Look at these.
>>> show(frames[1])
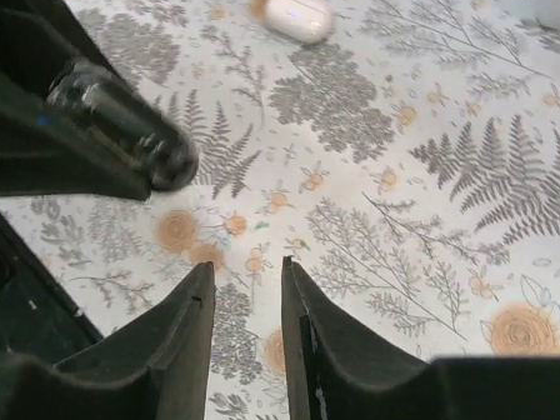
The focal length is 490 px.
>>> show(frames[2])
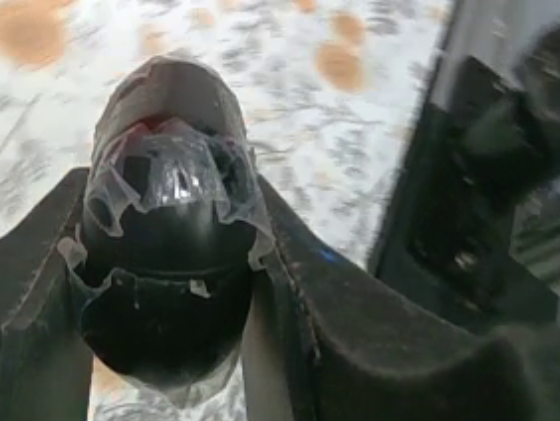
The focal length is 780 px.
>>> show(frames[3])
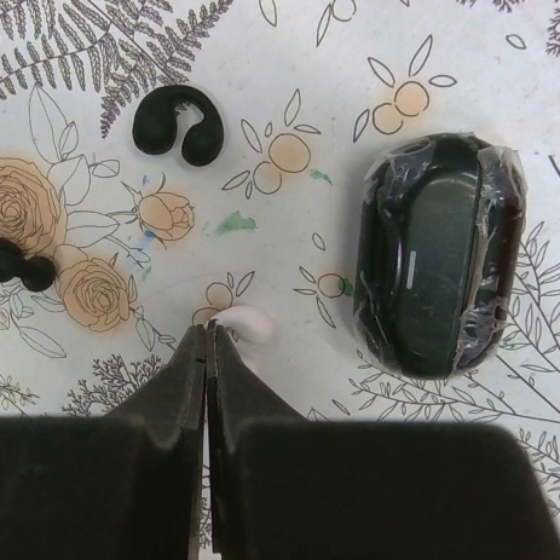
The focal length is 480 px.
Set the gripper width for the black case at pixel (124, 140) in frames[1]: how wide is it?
Width-wise, the black case at pixel (124, 140) in frames[1] comes in at 2.3 centimeters.

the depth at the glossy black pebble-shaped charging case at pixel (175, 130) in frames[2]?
The camera is separated from the glossy black pebble-shaped charging case at pixel (175, 130) in frames[2] by 11.5 centimeters.

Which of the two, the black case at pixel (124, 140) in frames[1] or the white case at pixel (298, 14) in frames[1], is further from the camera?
As for the black case at pixel (124, 140) in frames[1] and the white case at pixel (298, 14) in frames[1], the farther away is the white case.

